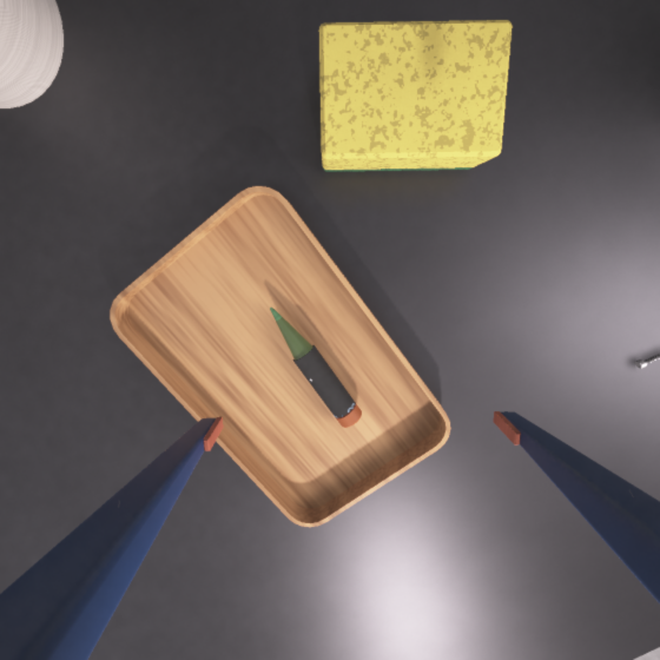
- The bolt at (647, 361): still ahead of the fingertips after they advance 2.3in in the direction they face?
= Yes
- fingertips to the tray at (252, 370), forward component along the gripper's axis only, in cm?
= 10.2
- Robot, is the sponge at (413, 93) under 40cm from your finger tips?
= Yes
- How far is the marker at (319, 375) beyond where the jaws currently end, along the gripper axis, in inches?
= 3.4
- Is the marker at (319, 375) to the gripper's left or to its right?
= left
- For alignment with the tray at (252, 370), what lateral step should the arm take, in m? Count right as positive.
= -0.062
